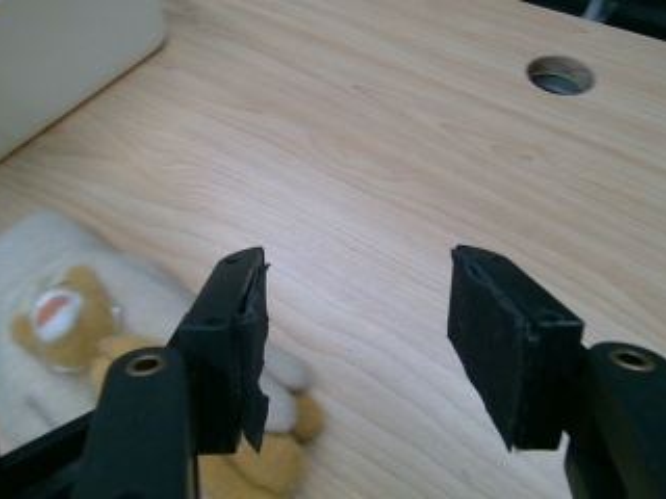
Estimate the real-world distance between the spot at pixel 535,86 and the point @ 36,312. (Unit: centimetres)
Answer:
That's roughly 35.5 cm.
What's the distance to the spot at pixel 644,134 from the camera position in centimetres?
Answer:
Roughly 31.5 cm from the viewpoint.
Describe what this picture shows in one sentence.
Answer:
Two black gripper fingers are open above a light wood-grain surface with a round hole in it, and a pale plush item with a brown toy bear on it lies at the lower left.
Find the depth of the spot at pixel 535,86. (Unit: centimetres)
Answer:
34.7 cm or so.
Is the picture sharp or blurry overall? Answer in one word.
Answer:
Blurry
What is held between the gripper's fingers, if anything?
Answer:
Nothing, the gripper is empty
